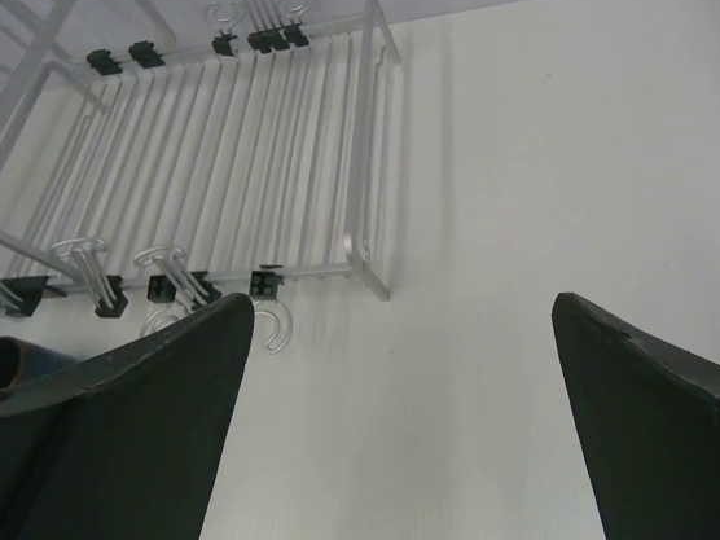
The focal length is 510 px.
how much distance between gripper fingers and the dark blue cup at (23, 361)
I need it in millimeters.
It's 429 millimeters.
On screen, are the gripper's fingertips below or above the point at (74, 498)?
In the picture, the gripper's fingertips are above the point at (74, 498).
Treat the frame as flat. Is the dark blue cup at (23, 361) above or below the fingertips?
The dark blue cup at (23, 361) appears below the fingertips in the frame.
